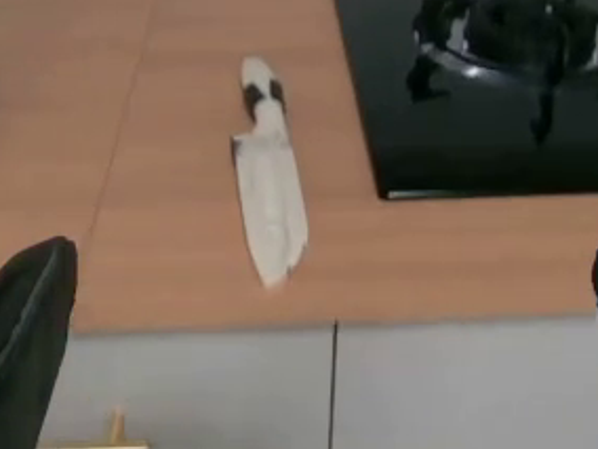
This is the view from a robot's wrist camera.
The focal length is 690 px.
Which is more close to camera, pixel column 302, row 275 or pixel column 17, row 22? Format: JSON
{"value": "pixel column 302, row 275"}
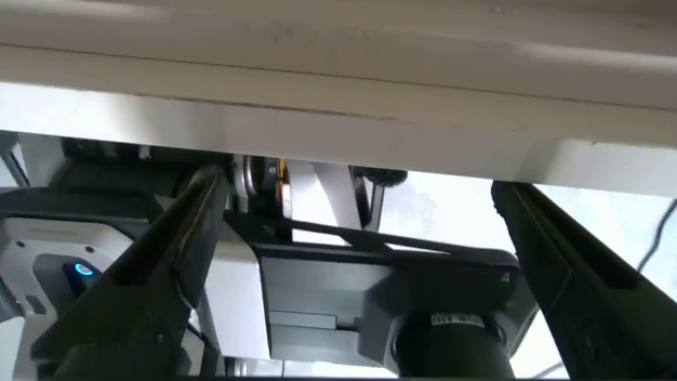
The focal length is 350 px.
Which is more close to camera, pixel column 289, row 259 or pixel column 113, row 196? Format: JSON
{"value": "pixel column 289, row 259"}
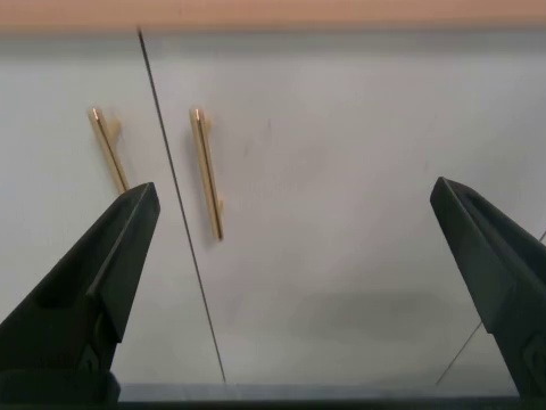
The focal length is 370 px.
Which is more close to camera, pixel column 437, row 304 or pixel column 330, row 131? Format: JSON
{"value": "pixel column 330, row 131"}
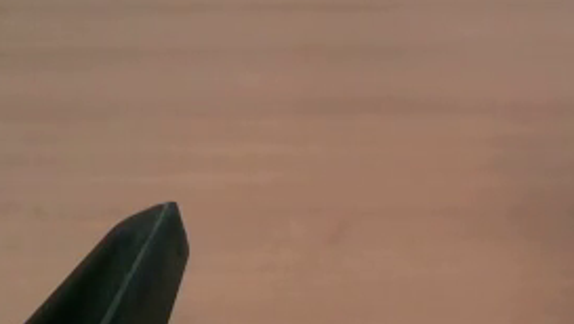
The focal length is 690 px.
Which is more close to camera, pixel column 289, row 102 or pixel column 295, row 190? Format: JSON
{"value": "pixel column 295, row 190"}
